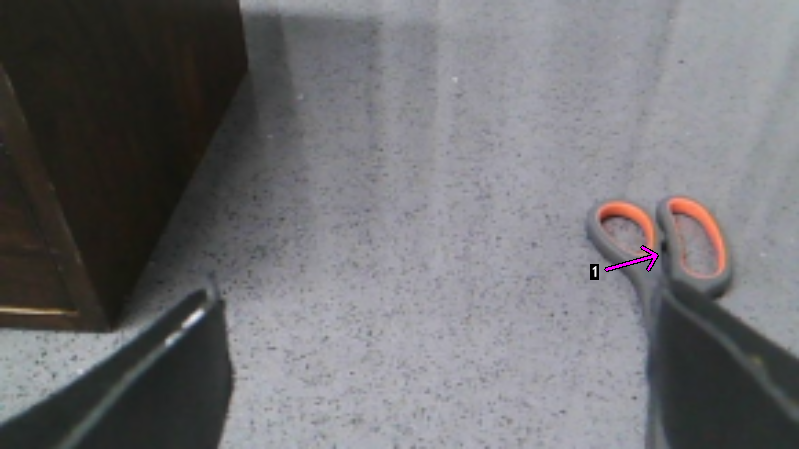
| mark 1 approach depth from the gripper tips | 22.0cm |
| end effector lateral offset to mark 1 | Right: 12.0cm |
